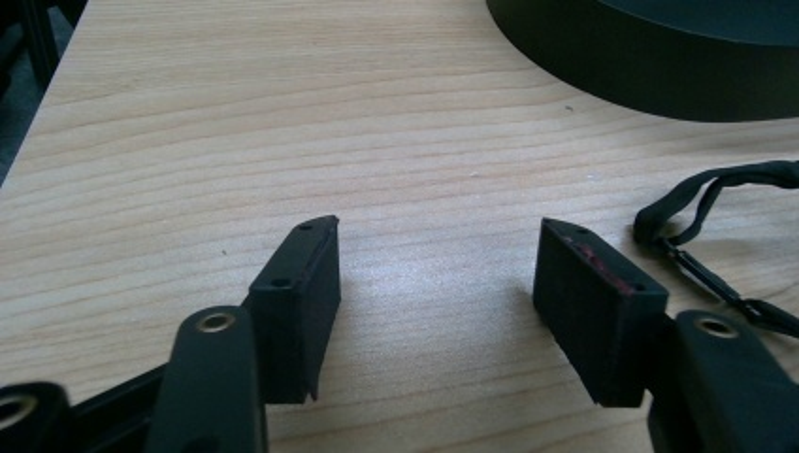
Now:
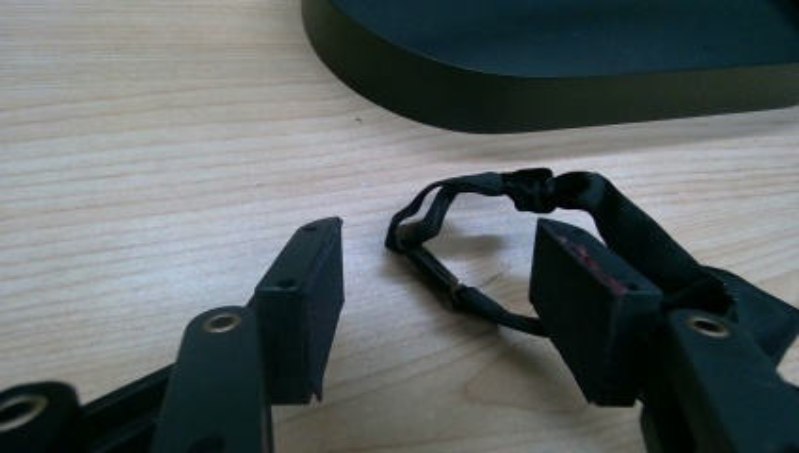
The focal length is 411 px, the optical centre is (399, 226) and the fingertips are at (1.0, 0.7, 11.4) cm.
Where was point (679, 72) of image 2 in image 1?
out of view
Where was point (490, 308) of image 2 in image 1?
[798, 326]
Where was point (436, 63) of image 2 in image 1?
[672, 31]
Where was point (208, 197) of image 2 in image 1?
[426, 188]
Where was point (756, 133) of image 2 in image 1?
out of view
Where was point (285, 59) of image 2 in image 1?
[478, 47]
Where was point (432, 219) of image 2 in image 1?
[698, 217]
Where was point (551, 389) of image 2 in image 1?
out of view
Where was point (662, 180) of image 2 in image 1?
out of view
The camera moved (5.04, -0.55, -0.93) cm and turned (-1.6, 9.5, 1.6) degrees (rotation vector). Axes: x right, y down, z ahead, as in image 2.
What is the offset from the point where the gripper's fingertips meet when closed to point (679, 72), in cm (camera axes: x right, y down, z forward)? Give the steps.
In image 1: out of view, so can't triangulate
Estimated depth: about 15.5 cm
Right of the camera: about 10.7 cm
Down from the camera: about -5.9 cm
Offset = (right, down, depth) - fingertips = (10.7, -5.9, 15.5) - (1.0, 0.7, 11.4) = (9.7, -6.6, 4.1) cm
Between the fingers? no
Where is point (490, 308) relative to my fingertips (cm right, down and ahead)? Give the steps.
In image 1: (798, 326)
Lens distortion: small
With the camera's turn undone = (798, 326) rotated by (1.6, -9.5, -1.6) degrees = (683, 293)
Shift in x = 683 - 490 = 193 px
Pixels from centre = 683 - 399 = 284 px
Depth = (focal length * move right - pixels from centre * move ahead) / shift = (411 * 5.04 - 284 * (-0.93)) / 193 = (2071.44 - (-264.12)) / 193 = 2335.56 / 193 = 12.1 cm
Right of the camera = (x - centre x) * depth / focal length = (490 - 399) * 12.1 / 411 = 2.7 cm
Down from the camera = (y - centre y) * depth / focal length = (308 - 226) * 12.1 / 411 = 2.4 cm
Offset = (right, down, depth) - fingertips = (2.7, 2.4, 12.1) - (1.0, 0.7, 11.4) = (1.7, 1.7, 0.7) cm
Between the fingers? no
